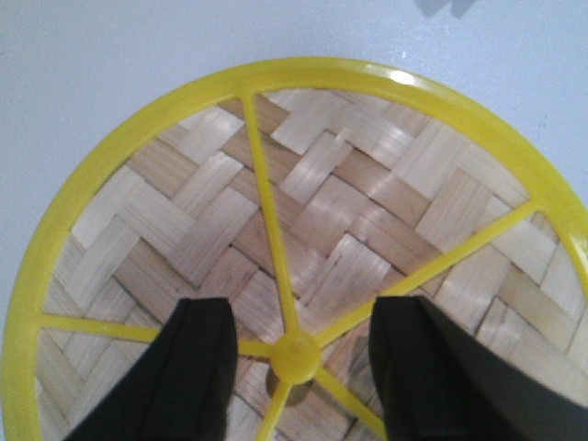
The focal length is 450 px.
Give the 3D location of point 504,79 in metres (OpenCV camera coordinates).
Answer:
(0.147, -0.090, 0.314)

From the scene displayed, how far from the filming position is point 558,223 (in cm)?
15.6

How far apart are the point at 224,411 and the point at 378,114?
0.115m

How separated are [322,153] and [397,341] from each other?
3.23 inches

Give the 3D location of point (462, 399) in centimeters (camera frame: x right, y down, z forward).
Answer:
(2.9, 3.2, 7.7)

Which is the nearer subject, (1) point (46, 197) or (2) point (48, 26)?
(1) point (46, 197)

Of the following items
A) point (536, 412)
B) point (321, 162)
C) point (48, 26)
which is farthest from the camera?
point (48, 26)

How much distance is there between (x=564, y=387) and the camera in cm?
13.7

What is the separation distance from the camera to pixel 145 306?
0.150 m

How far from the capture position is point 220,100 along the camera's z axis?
0.170 metres

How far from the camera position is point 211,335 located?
0.314ft

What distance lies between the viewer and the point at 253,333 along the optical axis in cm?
14.1

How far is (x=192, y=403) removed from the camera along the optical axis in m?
0.076

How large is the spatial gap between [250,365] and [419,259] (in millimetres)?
63

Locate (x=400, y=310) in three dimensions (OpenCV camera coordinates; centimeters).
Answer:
(2.5, 2.3, 10.5)

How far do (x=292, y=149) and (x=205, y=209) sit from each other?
0.037 meters

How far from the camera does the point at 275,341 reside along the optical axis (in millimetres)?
138

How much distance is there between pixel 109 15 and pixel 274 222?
0.916ft

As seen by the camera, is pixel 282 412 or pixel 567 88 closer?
pixel 282 412

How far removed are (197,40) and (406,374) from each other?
310 mm

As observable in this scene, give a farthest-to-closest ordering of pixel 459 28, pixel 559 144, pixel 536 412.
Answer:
pixel 459 28, pixel 559 144, pixel 536 412

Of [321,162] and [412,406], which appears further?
[321,162]

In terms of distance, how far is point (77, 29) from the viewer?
0.345 m
